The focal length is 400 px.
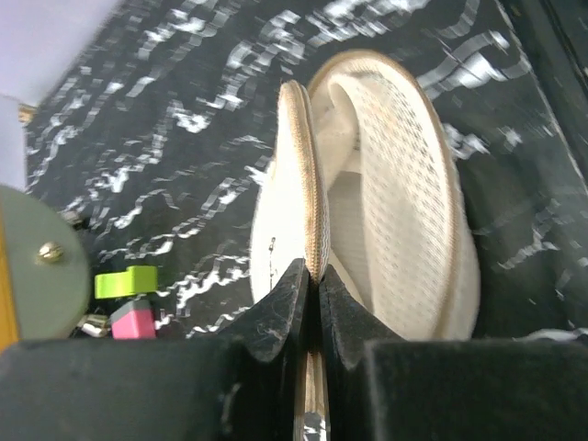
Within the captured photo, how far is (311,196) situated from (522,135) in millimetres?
135

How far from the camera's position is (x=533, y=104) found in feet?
0.648

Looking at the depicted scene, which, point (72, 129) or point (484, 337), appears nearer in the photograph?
point (484, 337)

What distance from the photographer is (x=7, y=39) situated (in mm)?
612

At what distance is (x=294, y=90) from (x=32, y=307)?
1.170 feet

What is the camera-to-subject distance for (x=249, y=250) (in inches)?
12.58

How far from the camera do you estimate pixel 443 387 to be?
0.030m

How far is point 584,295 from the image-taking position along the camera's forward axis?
0.173m

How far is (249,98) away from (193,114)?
0.257 feet

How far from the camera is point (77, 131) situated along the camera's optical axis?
570 millimetres

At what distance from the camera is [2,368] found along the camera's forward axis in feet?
0.112

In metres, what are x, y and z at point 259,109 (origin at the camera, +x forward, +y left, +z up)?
(0.333, 0.028, 0.092)

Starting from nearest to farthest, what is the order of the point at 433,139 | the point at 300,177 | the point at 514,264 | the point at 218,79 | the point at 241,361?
the point at 241,361, the point at 300,177, the point at 433,139, the point at 514,264, the point at 218,79

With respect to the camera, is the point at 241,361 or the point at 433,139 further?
the point at 433,139

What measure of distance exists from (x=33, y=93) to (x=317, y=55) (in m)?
0.645

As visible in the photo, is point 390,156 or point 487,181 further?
point 487,181

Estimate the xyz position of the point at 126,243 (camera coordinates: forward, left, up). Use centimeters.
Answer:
(44.5, 18.2, -2.6)

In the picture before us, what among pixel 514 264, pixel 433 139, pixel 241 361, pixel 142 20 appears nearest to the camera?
pixel 241 361

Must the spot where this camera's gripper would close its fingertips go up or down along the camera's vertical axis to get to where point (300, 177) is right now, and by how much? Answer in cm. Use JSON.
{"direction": "up", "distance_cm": 3.5}

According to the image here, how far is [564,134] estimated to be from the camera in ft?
0.614

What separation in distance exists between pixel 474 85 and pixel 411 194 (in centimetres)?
9.6

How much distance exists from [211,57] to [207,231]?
168 mm

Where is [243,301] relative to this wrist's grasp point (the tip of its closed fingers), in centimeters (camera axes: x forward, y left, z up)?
(16.8, 4.7, -4.4)

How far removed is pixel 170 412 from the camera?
31mm

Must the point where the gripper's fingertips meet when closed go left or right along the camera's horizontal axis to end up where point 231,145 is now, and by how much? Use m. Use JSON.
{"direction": "left", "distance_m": 0.062}

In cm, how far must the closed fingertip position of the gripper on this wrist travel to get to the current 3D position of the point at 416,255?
5.1

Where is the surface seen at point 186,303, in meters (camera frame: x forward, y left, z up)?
(0.364, 0.096, -0.075)
